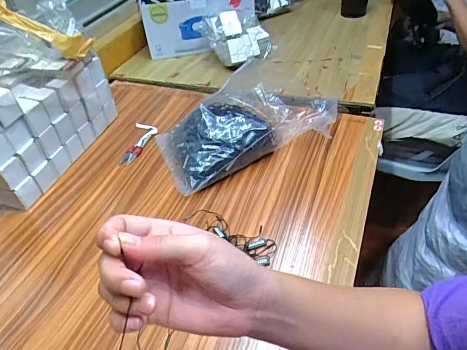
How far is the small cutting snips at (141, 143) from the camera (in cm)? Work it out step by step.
Opposite edges: (143, 123), (127, 165)
Real span ≈ 8.3 cm
Span in pixels = √((143 − 127)² + (165 − 123)²) = 45 px
Focal length ≈ 380 px
Depth = focal length × real span ÷ span in pixels = 380 × 8.3 ÷ 45 = 70.1 cm
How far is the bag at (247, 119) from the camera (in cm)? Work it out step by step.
Opposite edges: (171, 173), (337, 102)
Real span ≈ 31.7 cm
Span in pixels = √((337 − 171)² + (173 − 102)²) = 181 px
Depth = focal length × real span ÷ span in pixels = 380 × 31.7 ÷ 181 = 66.6 cm
